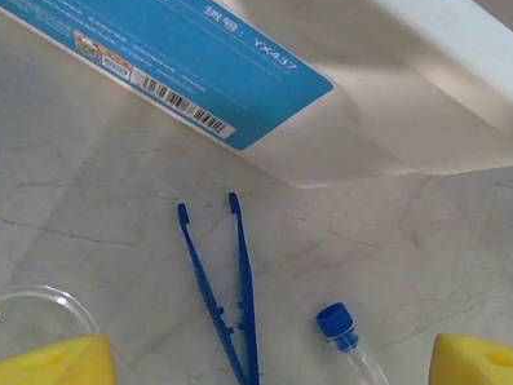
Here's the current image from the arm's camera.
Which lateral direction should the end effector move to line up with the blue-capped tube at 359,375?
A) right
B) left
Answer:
A) right
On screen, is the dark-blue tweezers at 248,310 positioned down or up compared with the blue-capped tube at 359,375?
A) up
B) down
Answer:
A) up
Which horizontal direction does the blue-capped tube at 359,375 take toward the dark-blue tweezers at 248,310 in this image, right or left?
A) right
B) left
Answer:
B) left
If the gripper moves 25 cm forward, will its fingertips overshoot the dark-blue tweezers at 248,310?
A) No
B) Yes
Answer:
B) Yes
